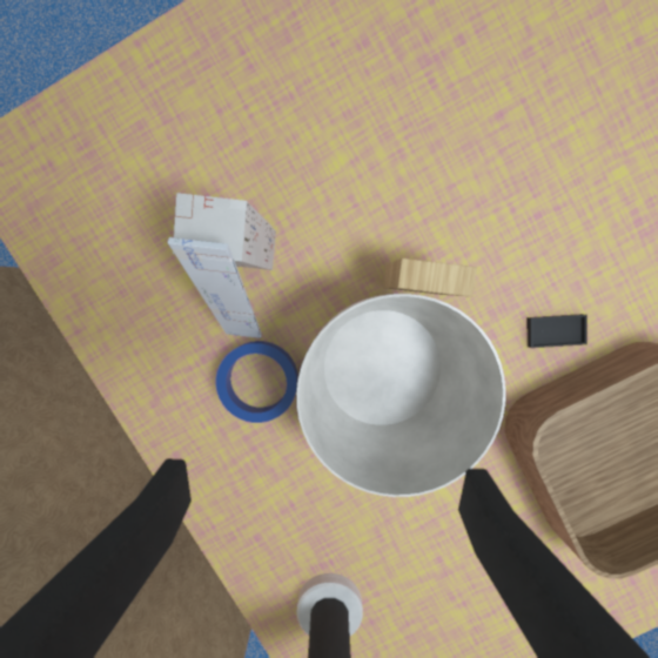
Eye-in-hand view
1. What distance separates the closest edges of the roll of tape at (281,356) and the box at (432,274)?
14.8 centimeters
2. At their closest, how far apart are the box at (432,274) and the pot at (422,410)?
0.5 centimeters
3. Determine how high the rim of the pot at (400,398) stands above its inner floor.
13.1 centimeters
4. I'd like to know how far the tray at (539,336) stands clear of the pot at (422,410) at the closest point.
10.4 centimeters
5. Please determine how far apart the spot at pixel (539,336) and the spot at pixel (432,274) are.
21.2 centimeters
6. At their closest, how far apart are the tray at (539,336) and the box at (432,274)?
11.4 centimeters
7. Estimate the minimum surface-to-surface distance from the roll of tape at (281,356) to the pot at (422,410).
2.4 centimeters
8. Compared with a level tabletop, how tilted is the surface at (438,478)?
89°
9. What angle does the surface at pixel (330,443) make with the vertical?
5°
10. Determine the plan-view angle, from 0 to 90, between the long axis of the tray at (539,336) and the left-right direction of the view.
4°
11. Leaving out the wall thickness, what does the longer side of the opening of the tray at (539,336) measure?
6.5 centimeters
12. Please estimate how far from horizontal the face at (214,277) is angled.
63°
